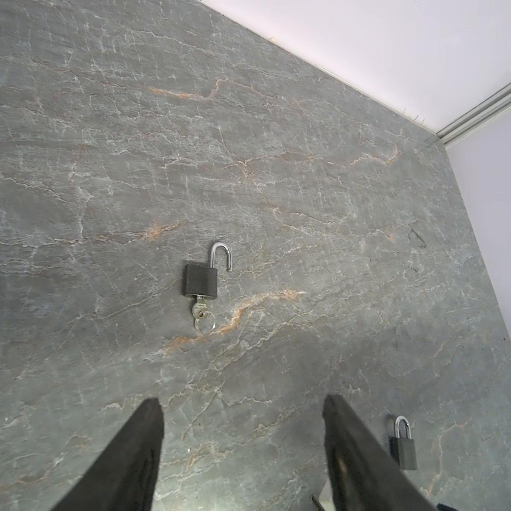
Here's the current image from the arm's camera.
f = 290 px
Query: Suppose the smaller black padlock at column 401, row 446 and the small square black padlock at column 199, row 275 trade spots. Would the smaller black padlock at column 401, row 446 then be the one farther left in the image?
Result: yes
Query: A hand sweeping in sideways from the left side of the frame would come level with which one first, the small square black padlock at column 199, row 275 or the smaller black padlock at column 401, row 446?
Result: the small square black padlock
